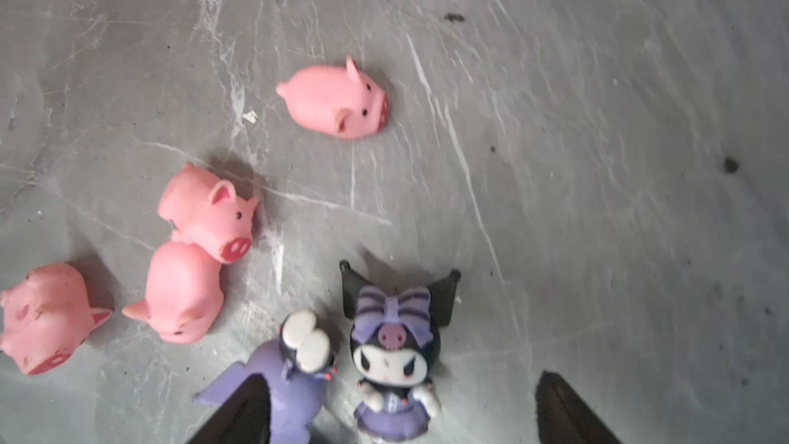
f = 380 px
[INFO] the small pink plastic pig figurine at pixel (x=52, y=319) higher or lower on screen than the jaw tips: higher
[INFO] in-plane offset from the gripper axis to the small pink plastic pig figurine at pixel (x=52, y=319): left by 154 mm, then down by 44 mm
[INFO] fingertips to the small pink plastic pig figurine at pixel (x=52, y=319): 173 mm
